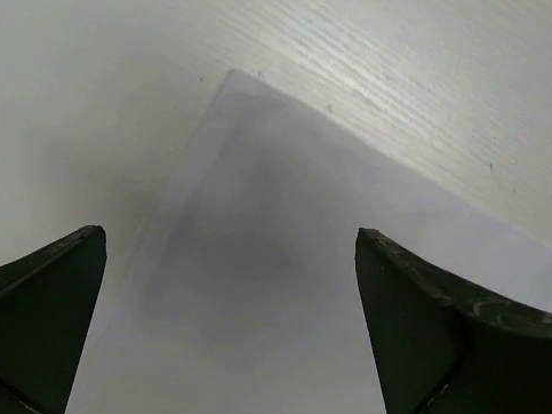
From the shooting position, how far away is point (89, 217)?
0.26 meters

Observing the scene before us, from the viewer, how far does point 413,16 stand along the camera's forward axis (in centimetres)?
23.1

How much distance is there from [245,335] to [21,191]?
16.1cm

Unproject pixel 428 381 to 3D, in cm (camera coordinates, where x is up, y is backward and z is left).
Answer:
(-3.5, -9.4, -3.1)

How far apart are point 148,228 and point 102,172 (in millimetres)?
42

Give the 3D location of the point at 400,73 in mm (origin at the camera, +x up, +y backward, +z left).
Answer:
(70, -237, -65)

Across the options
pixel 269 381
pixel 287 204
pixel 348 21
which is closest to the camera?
pixel 348 21

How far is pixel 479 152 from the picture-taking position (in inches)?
9.65

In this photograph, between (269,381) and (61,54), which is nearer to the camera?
(61,54)

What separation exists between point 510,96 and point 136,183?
0.21 m

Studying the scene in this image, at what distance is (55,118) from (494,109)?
0.792 feet

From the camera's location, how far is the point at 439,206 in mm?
252

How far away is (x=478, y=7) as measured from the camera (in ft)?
0.75

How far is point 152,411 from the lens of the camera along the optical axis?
0.946 ft

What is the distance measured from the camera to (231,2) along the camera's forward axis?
231 mm

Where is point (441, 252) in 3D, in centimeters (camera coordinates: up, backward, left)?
(-2.5, -25.8, -9.2)

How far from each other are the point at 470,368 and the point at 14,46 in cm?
27.0

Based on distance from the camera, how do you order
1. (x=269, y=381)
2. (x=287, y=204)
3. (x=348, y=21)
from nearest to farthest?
(x=348, y=21)
(x=287, y=204)
(x=269, y=381)

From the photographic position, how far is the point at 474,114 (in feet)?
0.79

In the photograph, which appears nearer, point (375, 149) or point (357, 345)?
point (375, 149)

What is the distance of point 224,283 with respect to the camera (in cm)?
26.7

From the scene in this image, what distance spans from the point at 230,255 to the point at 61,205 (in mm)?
106

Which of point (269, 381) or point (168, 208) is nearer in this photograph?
point (168, 208)
